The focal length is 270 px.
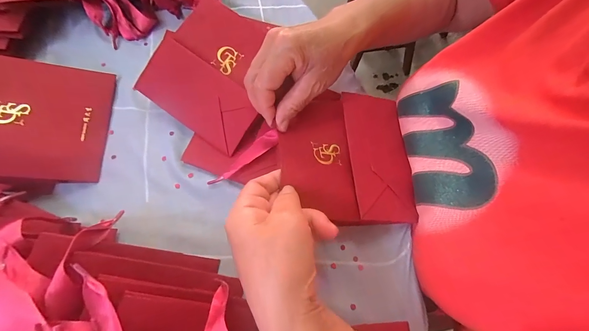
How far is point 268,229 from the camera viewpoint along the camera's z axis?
173mm

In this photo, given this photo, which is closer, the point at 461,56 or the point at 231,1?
the point at 461,56

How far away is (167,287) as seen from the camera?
213mm

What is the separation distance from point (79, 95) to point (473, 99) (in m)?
0.406

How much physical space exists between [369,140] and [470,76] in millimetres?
102

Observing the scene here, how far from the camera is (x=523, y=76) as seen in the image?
183 millimetres

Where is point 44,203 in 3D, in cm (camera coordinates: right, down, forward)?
(-27.4, 4.1, 29.6)

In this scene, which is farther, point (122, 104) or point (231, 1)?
point (231, 1)

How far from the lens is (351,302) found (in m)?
0.245

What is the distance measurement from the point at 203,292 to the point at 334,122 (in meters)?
0.203

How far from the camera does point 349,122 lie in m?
0.292

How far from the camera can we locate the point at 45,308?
0.174 meters

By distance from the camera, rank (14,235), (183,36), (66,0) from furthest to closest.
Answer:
(66,0) > (183,36) > (14,235)

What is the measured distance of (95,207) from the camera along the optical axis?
29.4 centimetres

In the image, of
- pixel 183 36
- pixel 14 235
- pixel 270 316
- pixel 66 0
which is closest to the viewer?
pixel 270 316

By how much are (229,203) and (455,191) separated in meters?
0.210

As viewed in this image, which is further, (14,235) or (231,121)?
(231,121)

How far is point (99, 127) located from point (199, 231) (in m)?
0.179

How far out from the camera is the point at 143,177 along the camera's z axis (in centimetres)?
30.0

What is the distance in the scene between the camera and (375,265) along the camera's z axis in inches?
10.04

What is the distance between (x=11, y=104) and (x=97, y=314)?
268 mm

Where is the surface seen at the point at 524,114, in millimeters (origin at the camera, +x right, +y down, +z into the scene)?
(145, -32, 170)

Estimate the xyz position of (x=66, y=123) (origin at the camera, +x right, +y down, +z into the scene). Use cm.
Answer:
(-25.9, -4.8, 30.7)
